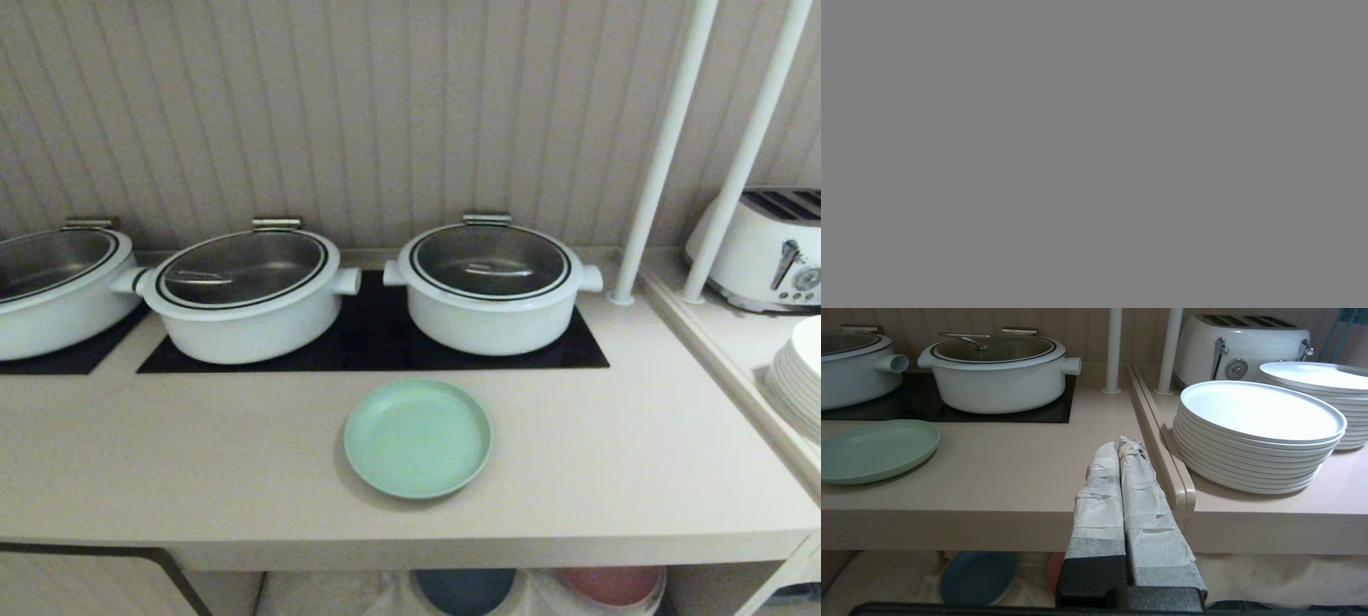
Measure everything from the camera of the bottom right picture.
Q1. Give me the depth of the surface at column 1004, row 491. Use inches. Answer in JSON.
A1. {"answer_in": 15.7}

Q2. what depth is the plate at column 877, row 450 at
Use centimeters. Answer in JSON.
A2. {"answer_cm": 48.1}

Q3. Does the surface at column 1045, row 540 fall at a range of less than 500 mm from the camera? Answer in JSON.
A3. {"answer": true}

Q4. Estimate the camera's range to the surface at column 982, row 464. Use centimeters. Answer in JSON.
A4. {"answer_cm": 45.6}

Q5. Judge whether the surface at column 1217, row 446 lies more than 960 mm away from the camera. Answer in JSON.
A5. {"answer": false}

